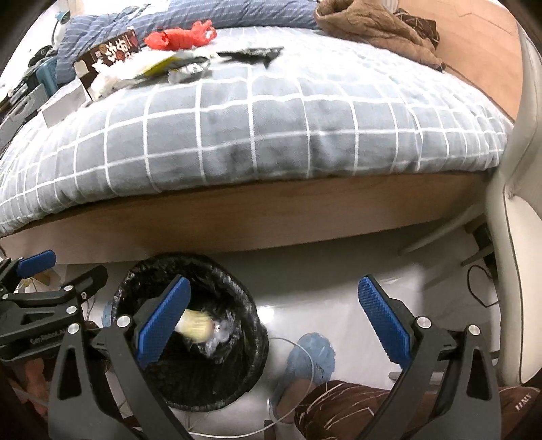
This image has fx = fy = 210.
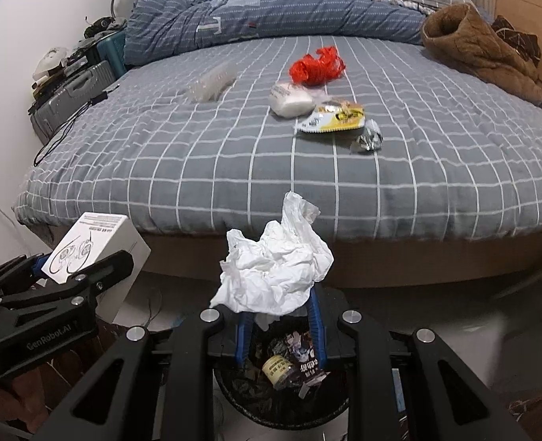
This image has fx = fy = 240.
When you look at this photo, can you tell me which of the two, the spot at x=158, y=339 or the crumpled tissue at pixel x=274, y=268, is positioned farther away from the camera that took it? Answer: the crumpled tissue at pixel x=274, y=268
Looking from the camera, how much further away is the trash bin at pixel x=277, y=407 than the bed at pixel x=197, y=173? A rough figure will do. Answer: approx. 3 inches
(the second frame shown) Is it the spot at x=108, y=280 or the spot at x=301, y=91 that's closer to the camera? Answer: the spot at x=108, y=280
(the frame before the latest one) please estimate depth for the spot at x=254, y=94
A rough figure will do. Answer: approx. 6 inches
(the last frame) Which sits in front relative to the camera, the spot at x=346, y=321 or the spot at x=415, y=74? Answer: the spot at x=346, y=321
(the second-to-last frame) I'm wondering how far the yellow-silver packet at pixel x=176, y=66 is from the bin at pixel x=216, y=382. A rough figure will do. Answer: approx. 19 inches
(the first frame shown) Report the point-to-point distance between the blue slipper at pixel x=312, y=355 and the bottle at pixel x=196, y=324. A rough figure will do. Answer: approx. 12 inches
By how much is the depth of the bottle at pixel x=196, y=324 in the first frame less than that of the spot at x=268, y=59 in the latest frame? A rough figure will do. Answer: 8 inches
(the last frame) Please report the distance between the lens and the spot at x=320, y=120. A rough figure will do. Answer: approx. 12 inches
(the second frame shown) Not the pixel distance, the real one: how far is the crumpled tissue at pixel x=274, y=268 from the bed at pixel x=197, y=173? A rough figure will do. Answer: approx. 9 inches
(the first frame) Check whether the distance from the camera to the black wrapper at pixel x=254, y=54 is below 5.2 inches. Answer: no
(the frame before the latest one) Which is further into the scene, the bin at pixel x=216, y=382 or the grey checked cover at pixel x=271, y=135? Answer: the bin
